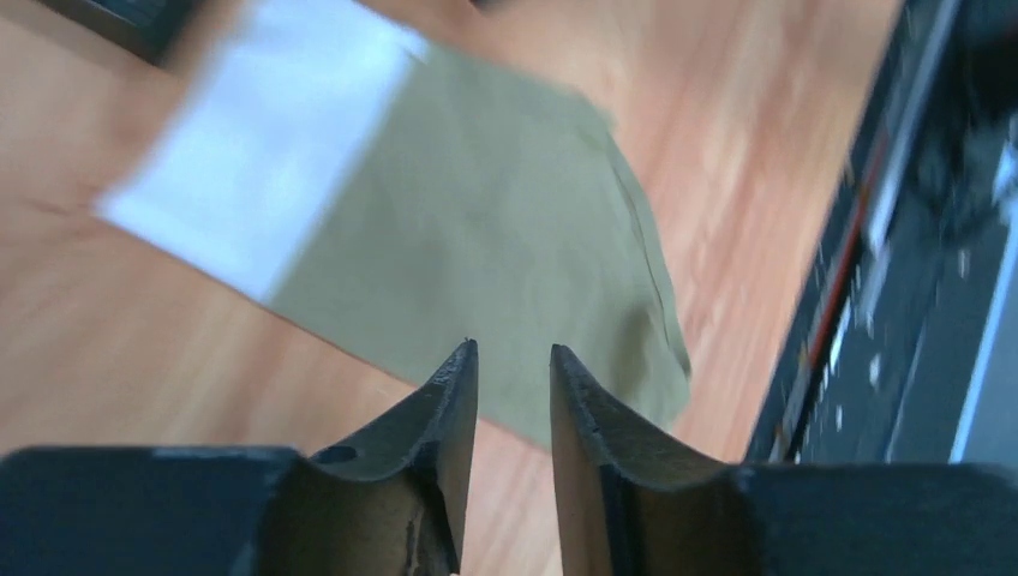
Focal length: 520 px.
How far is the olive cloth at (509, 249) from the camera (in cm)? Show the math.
True size ≈ 20.2 cm
Opposite edges: (359, 167), (683, 344)
Size in pixels = √((683 - 359)² + (344 - 167)²) = 369 px
Depth = focal length × true size / size in pixels = 520 × 20.2 / 369 = 28.5 cm
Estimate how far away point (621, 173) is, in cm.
29.5
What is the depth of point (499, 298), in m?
0.271
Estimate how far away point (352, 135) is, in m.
0.255
